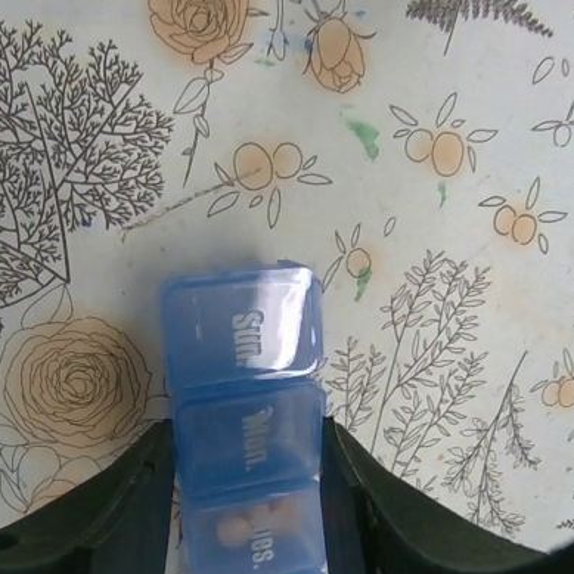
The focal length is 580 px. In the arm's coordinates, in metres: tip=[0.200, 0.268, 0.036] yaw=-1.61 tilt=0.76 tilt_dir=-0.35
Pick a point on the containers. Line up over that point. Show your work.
Containers: pixel (241, 369)
Where the gripper would land: (248, 435)
Offset right in the picture ≈ -0.004 m
Offset up in the picture ≈ 0.018 m
Picture right, in the arm's axes = (cos(yaw), sin(yaw)) = (cos(-1.61), sin(-1.61)) = (-0.039, -0.999)
Picture up, in the arm's axes = (-sin(yaw), cos(yaw)) = (0.999, -0.039)
Move = offset right × picture right + offset up × picture up = -0.004 × (-0.039, -0.999) + 0.018 × (0.999, -0.039) = (0.018, 0.003) m
Goal = tip + move = (0.200, 0.268) + (0.018, 0.003) = (0.218, 0.271) m
Length of the move = √(0.018² + 0.003²) = 0.018 m
Lined up to begin with (within 0.02 m)? 0.018 < 0.02, so yes
